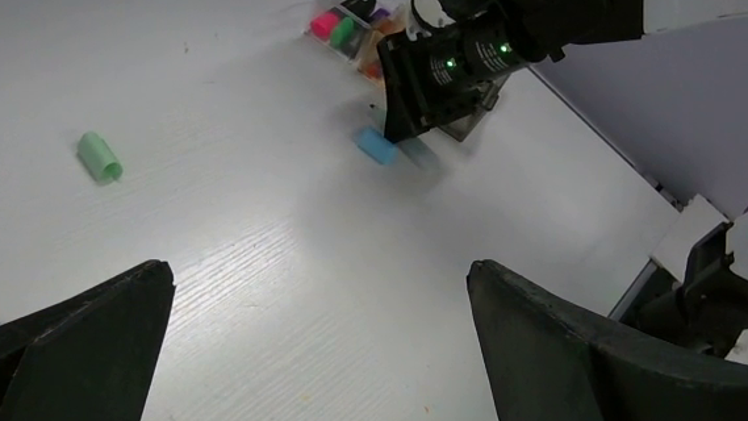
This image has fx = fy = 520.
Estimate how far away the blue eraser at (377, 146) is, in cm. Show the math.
Real size ~ 4.7 cm
Opposite edges: (360, 132), (393, 160)
Apparent size = sqrt((393 - 360)**2 + (160 - 132)**2) = 43 px
Distance from the camera = focal length * real size / apparent size = 520 * 4.7 / 43 = 56.8 cm
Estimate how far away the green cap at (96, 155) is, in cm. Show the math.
Real size ~ 4.3 cm
Opposite edges: (83, 136), (113, 179)
Apparent size = sqrt((113 - 83)**2 + (179 - 136)**2) = 52 px
Distance from the camera = focal length * real size / apparent size = 520 * 4.3 / 52 = 43.0 cm
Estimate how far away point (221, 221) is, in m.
0.454
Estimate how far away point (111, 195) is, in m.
0.431
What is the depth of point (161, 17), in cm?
56.0
